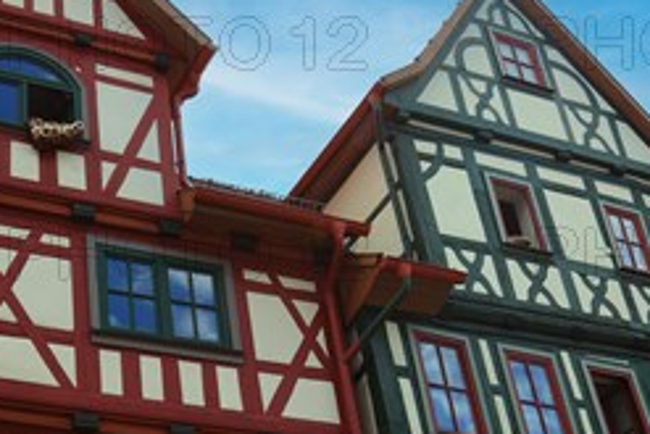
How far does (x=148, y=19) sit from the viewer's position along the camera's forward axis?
17964 millimetres

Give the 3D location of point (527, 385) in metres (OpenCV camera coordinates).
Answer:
(2.81, 2.34, 17.37)

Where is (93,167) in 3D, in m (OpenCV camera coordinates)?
(-2.95, -0.63, 15.89)

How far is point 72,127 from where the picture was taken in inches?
619

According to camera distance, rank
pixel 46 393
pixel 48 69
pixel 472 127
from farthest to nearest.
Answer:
1. pixel 472 127
2. pixel 48 69
3. pixel 46 393

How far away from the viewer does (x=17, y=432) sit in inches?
515

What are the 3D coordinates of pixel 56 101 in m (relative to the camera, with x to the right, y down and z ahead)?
(-3.57, -1.54, 16.67)

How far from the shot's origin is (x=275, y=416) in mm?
14898

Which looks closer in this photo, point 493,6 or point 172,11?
point 172,11

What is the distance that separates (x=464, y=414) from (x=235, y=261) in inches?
143

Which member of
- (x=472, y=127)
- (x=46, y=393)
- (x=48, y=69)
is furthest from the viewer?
(x=472, y=127)

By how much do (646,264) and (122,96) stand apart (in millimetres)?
9070

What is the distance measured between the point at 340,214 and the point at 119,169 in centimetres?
507

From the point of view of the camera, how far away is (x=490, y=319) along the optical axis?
1776 centimetres

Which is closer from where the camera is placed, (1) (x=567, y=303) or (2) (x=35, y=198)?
(2) (x=35, y=198)

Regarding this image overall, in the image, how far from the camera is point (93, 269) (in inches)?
585

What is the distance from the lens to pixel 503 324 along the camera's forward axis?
17.9m

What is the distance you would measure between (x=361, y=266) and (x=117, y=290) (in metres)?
3.49

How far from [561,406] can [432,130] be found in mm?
5010

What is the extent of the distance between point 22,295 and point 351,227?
469 centimetres

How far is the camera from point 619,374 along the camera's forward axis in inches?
730

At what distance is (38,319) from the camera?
554 inches

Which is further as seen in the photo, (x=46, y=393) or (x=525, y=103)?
(x=525, y=103)
